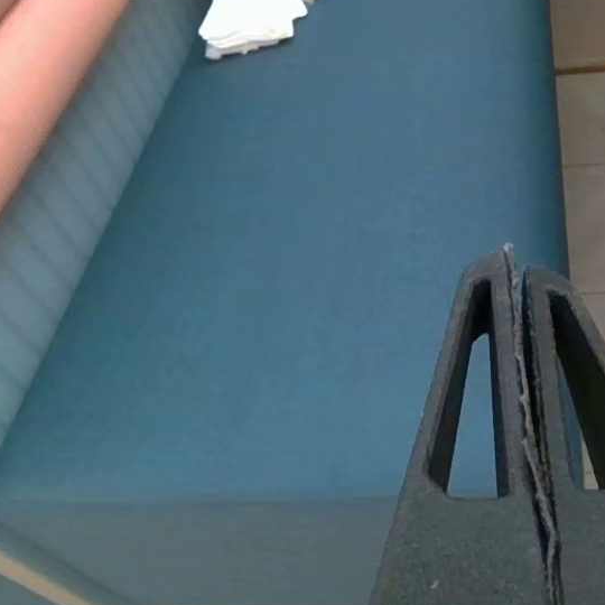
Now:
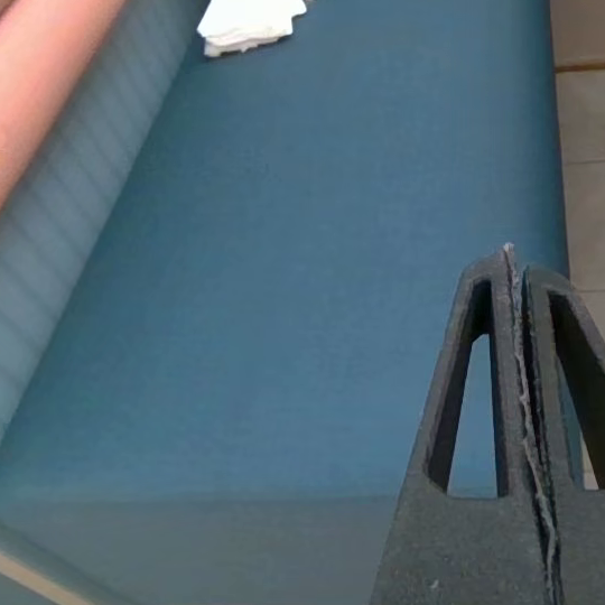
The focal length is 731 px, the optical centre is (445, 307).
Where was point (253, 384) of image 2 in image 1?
[254, 385]
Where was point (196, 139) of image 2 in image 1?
[197, 141]
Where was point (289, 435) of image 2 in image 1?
[290, 436]
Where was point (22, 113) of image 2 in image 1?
[24, 115]
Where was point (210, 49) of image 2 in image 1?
[211, 52]
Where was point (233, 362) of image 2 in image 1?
[234, 363]
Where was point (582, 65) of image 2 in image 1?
[581, 68]
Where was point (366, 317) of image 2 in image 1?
[367, 318]
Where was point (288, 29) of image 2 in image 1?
[289, 32]
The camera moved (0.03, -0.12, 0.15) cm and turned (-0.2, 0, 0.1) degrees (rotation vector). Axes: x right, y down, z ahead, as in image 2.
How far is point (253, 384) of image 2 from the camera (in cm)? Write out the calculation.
In image 1: (254, 385)
Lens distortion: small
Corrected for the turn = (254, 385) rotated by (0.2, 0, -0.1) degrees = (254, 383)
Shift in x = 254 - 253 = 1 px, too small to triangulate
Depth ≈ 69.5 cm
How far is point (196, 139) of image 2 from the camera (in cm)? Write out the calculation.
In image 1: (197, 141)
Lens distortion: small
Corrected for the turn = (197, 141) rotated by (0.2, 0, -0.1) degrees = (197, 139)
Shift in x = 197 - 196 = 1 px, too small to triangulate
Depth ≈ 96.0 cm
